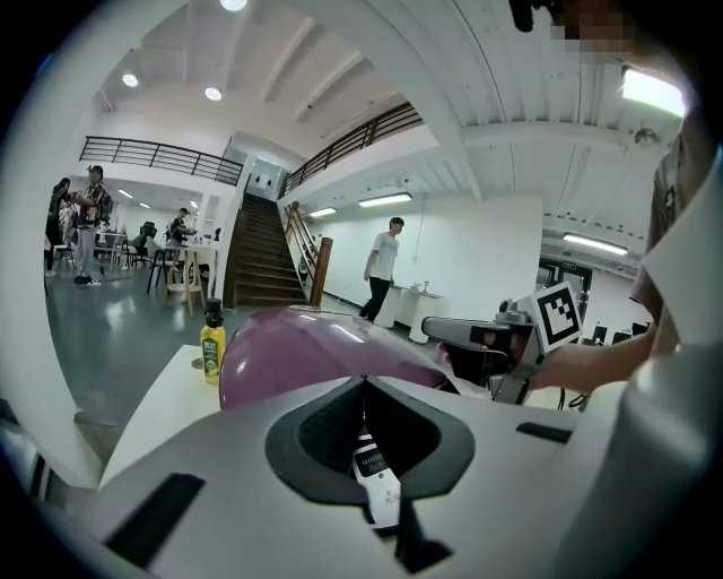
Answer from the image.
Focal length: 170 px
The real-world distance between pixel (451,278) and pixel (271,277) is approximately 304 centimeters.
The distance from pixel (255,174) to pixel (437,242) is 762 centimeters.
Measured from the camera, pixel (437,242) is 269 centimeters away.
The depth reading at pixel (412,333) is 249 centimeters.
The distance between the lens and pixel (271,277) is 283 centimeters.
